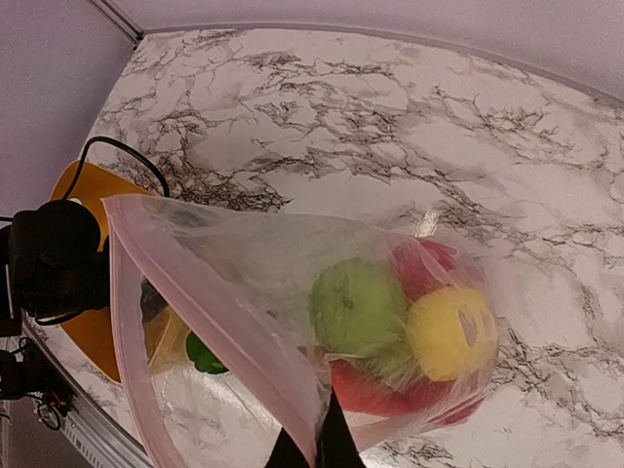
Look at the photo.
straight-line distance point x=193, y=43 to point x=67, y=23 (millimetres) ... 321
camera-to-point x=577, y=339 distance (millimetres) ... 275
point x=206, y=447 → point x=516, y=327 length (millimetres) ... 411
